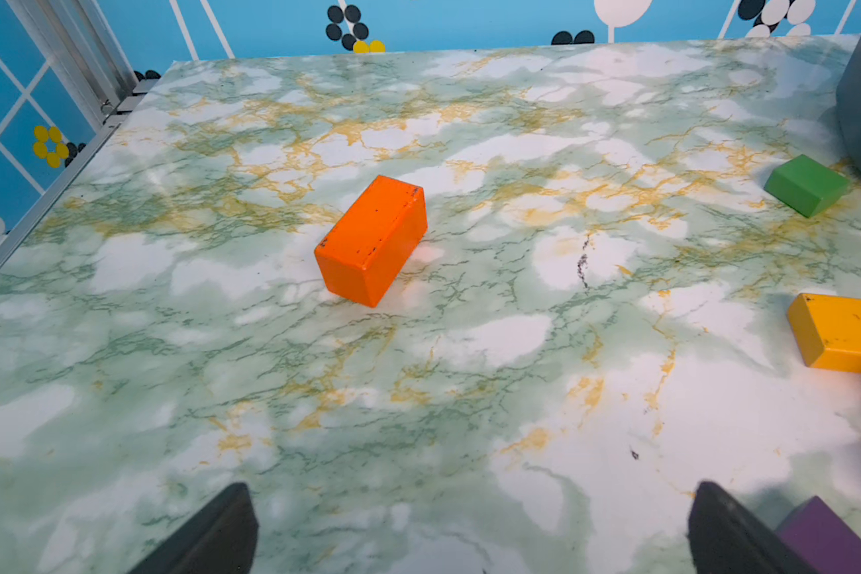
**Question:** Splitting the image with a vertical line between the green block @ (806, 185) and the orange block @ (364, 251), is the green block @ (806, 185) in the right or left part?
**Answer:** right

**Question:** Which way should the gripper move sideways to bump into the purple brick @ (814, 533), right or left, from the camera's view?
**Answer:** right

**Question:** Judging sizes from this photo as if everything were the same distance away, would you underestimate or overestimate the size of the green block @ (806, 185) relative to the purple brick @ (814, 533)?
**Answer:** underestimate

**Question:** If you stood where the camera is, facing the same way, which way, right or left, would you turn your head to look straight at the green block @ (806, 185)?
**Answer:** right

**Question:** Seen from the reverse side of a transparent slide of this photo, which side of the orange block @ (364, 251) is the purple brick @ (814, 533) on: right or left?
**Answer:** left

